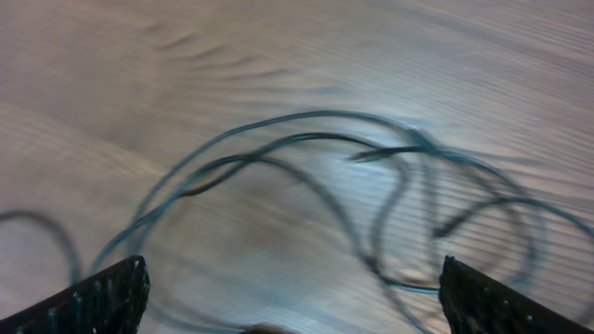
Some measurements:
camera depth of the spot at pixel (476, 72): 26.4 centimeters
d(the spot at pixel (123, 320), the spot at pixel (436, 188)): 24.9 centimeters
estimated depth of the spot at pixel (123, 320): 8.4 centimeters
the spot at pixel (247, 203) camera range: 27.1 centimeters
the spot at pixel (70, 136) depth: 28.0 centimeters
